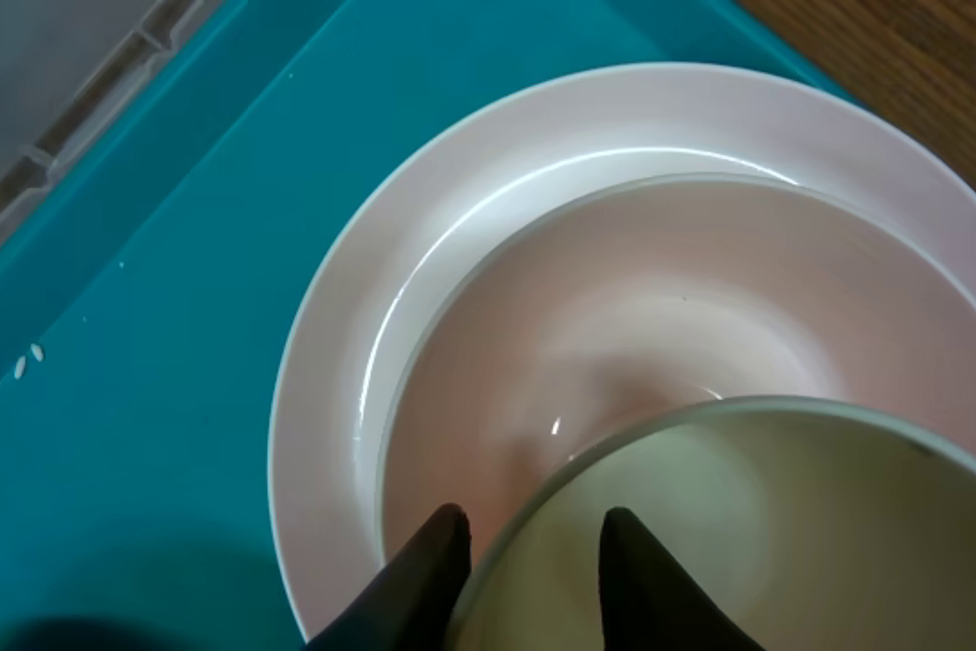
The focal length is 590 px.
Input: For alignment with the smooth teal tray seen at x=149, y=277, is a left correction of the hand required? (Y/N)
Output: Y.
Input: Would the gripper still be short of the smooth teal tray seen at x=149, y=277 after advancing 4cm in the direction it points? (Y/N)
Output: Y.
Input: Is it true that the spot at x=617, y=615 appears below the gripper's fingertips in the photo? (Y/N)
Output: Y.
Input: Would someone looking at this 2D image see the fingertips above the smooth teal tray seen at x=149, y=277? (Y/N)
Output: N.
